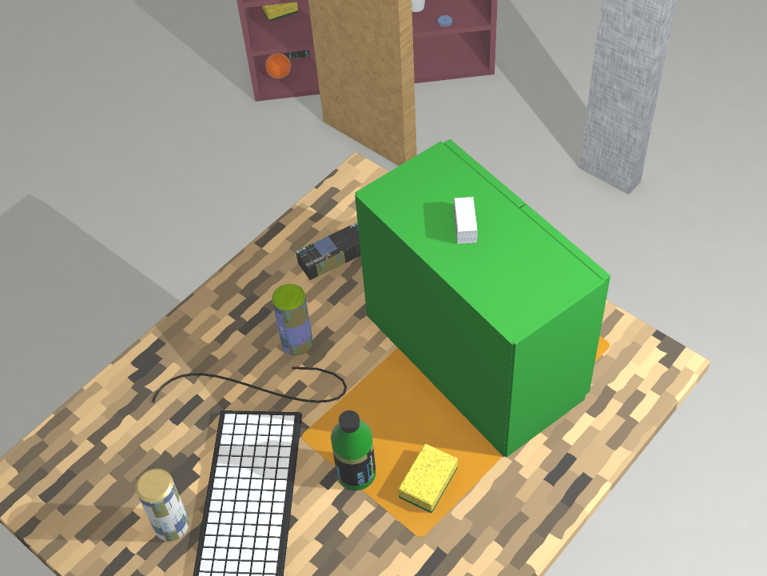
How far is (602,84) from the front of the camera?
9.613 feet

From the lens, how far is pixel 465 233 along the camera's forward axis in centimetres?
159.4

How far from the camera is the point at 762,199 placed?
122.50 inches

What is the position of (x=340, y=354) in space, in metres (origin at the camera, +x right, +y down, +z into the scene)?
(-0.071, 0.111, 1.875)

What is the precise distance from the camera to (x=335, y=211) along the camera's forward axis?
2.069 meters

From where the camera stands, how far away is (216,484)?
172.0cm

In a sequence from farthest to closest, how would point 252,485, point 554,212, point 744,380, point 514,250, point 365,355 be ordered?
point 554,212
point 744,380
point 365,355
point 252,485
point 514,250

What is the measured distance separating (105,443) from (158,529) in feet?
0.684

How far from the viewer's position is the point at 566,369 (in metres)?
1.669

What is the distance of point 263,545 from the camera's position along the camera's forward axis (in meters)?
1.655

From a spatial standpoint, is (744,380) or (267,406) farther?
(744,380)

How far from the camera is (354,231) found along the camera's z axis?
6.533 feet

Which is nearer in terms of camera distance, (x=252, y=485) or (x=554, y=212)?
(x=252, y=485)

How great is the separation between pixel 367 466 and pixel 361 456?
3.7cm

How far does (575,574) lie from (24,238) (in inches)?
68.88

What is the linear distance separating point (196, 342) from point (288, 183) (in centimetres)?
138.5

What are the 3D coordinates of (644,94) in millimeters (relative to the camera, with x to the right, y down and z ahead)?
(658, -489, 2852)
